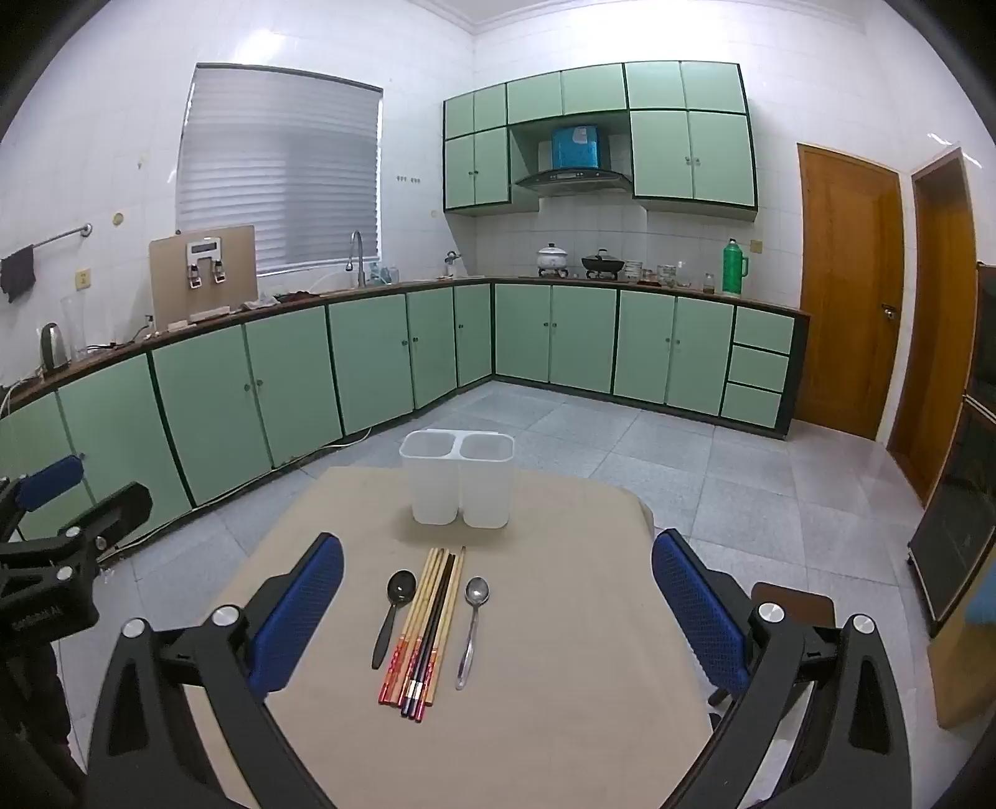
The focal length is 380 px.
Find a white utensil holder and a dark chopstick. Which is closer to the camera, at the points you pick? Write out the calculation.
White utensil holder: pixel (458, 470), depth ≈ 49.2 cm
Dark chopstick: pixel (409, 703), depth ≈ 27.7 cm
Comparison: 27.7 < 49.2
Answer: dark chopstick
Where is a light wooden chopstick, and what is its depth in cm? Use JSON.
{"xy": [423, 580], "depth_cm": 43.4}
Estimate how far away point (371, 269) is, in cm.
232.5
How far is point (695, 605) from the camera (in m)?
0.085
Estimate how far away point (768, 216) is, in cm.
182.2
